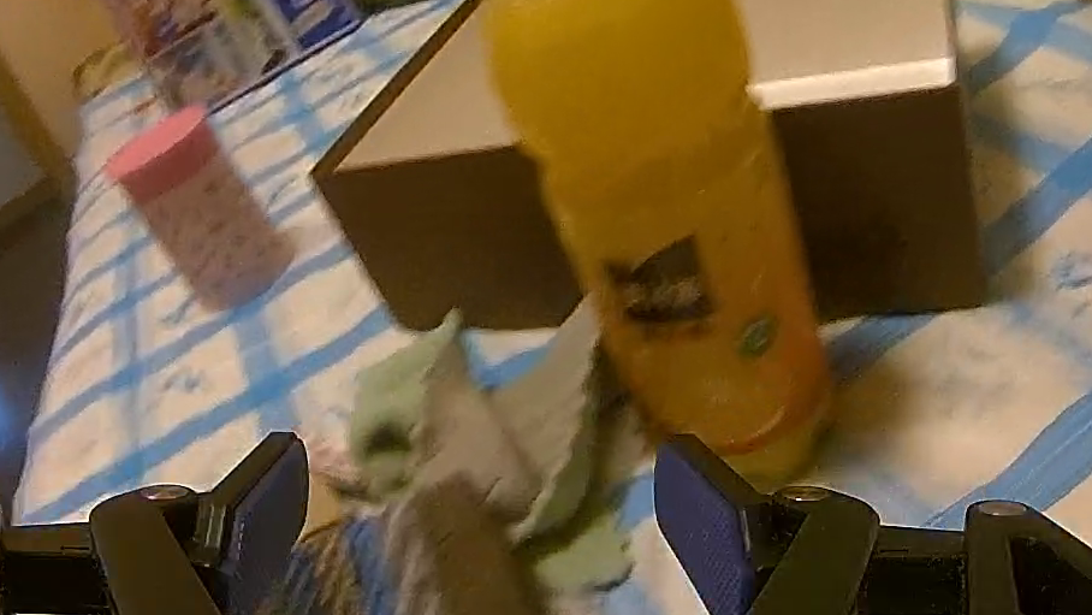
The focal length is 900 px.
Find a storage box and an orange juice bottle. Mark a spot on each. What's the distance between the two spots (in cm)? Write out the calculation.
Storage box: at (426, 183), depth ~ 45.9 cm
Orange juice bottle: at (619, 64), depth ~ 27.0 cm
Gap across the image ~ 7.5 cm
Depth gap = 45.9 - 27.0 = 18.9 cm
Total distance = sqrt(gap across the image**2 + depth gap**2) = sqrt(7.5**2 + 18.9**2) = 20.3 cm
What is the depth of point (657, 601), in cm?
33.0
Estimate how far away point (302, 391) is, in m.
0.55
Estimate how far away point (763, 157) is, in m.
0.30
